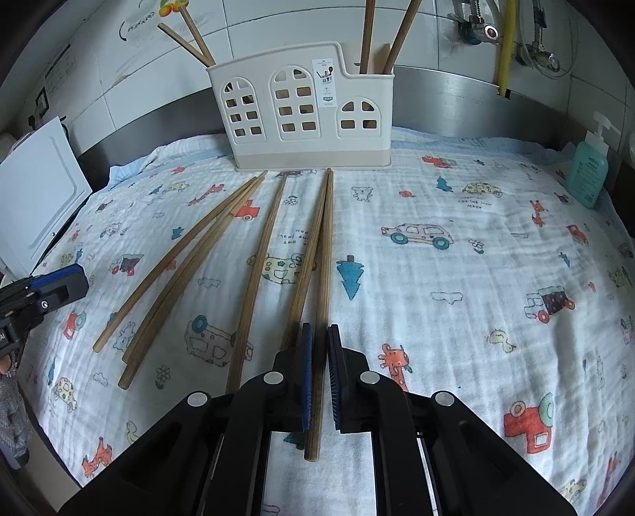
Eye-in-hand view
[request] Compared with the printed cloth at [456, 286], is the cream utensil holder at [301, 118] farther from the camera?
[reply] Yes
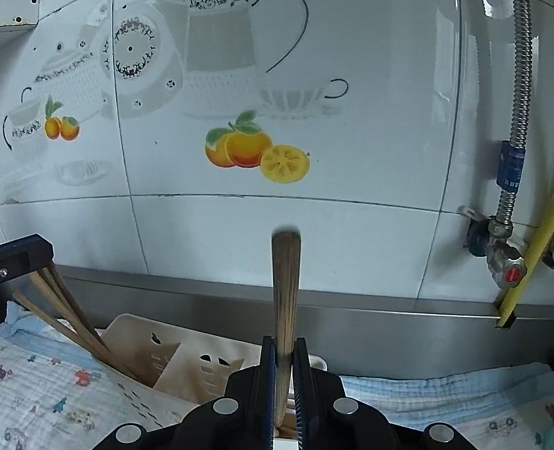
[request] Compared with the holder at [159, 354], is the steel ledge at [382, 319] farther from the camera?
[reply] Yes
